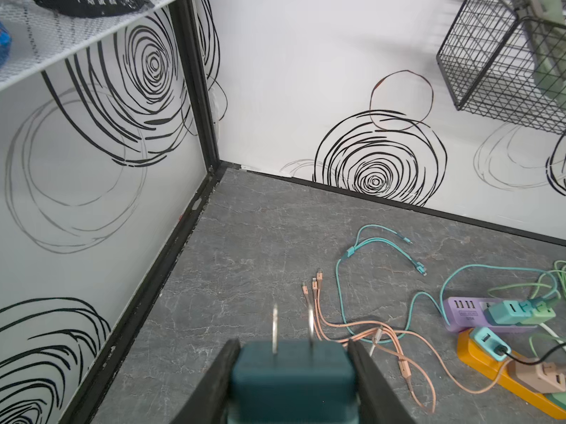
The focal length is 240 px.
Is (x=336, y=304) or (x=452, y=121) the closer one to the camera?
(x=336, y=304)

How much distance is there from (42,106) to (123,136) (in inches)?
4.31

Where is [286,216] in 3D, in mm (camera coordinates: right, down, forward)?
(9, 11, 541)

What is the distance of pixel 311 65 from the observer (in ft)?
1.534

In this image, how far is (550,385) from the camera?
30.8cm

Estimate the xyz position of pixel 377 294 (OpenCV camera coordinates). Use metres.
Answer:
(0.184, 0.149, 0.445)

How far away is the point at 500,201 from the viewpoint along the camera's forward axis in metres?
0.557

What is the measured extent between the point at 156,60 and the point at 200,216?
0.275m

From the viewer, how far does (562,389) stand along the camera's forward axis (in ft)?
0.995

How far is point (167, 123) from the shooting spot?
46.7 centimetres

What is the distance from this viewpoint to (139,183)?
1.402ft

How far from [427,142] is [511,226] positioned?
0.345 m

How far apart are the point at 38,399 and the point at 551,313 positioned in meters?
0.769

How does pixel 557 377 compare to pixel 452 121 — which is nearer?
pixel 557 377

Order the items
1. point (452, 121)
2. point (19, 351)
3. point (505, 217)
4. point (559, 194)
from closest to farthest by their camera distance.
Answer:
point (19, 351)
point (452, 121)
point (559, 194)
point (505, 217)

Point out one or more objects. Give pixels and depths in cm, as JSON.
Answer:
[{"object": "teal plug", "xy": [288, 382], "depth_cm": 7.2}]

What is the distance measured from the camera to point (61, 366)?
0.347 m

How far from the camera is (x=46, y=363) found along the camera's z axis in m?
0.323
